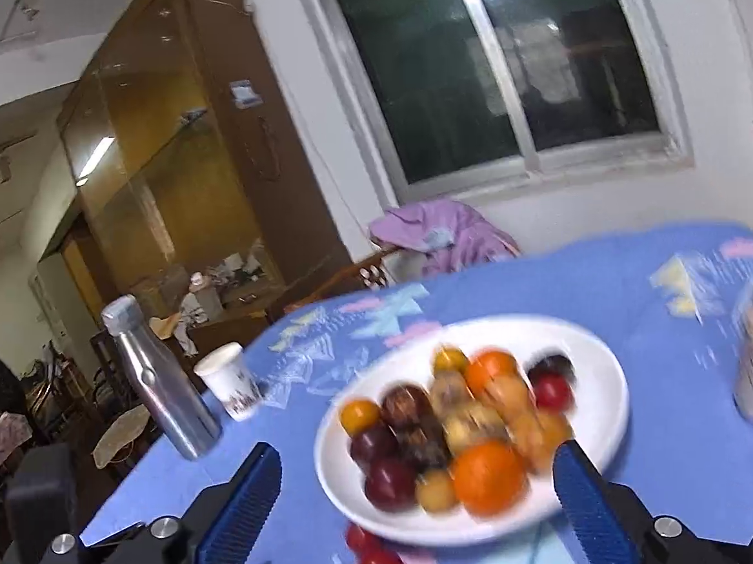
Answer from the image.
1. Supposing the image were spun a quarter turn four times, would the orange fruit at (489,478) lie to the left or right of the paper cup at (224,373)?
right
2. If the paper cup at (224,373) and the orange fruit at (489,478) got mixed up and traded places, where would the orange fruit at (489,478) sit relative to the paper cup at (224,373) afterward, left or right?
left
